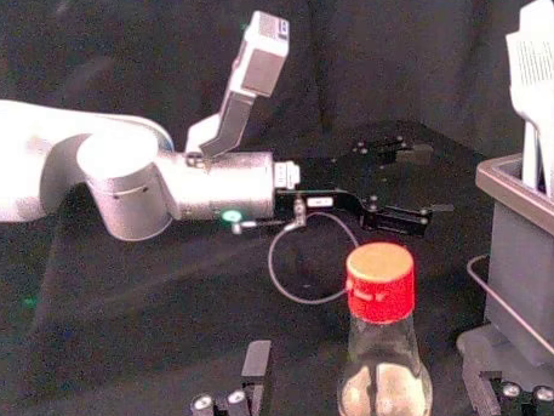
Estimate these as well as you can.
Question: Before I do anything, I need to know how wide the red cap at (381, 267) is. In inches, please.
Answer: About 1.1 inches

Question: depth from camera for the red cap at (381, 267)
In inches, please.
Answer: About 7.9 inches

